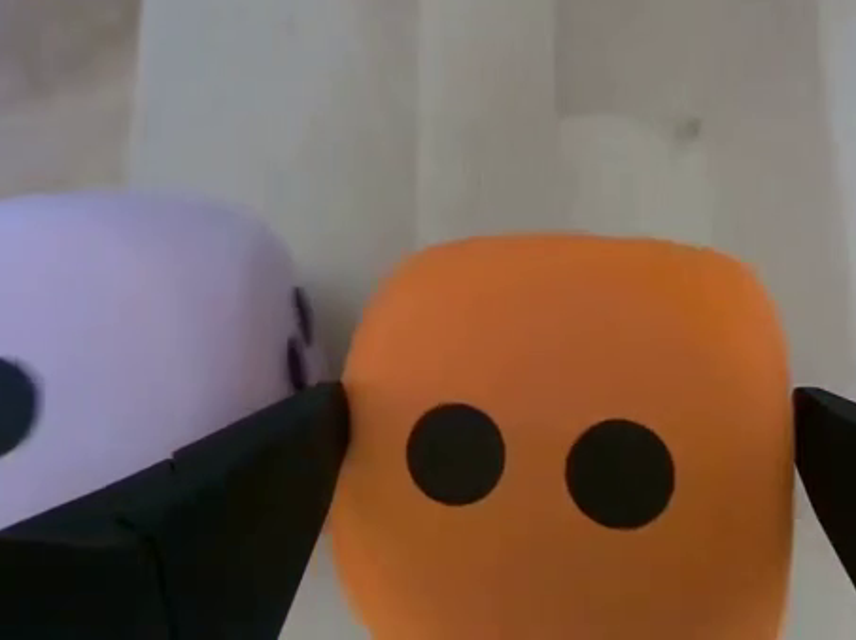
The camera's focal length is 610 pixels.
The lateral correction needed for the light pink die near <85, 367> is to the left.
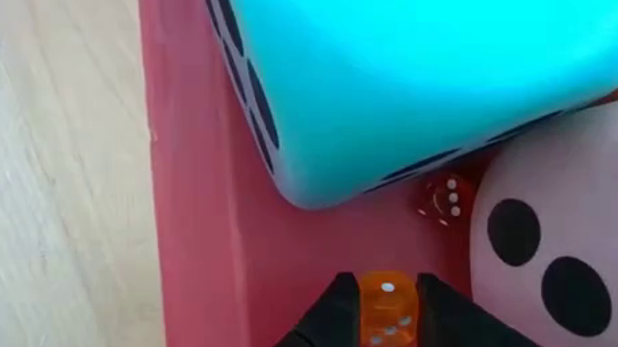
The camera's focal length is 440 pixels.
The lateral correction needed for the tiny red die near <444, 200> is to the right.
